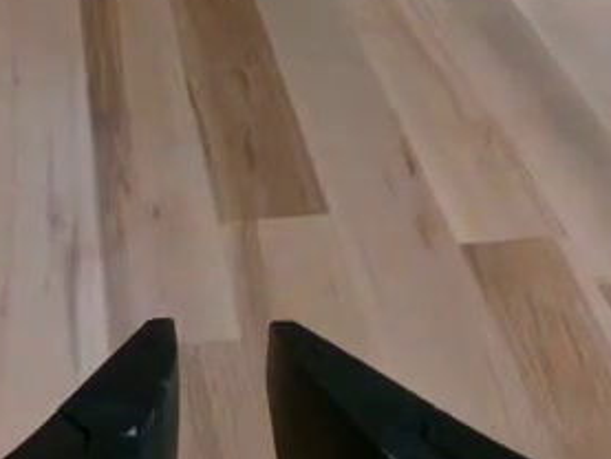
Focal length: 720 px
Relative to the camera, point (354, 199) sits at a depth of 11 inches.
Of point (605, 62) and point (561, 157), the one with the larger depth is point (605, 62).
The estimated distance from point (561, 157) to point (354, 287) is 5 inches.
The straight-line distance between point (195, 274) and point (354, 199) is 3 inches.
The actual distance between point (488, 310) and point (605, 62) is close to 7 inches.
Of point (354, 287) and point (148, 65), the lower depth value goes to point (354, 287).
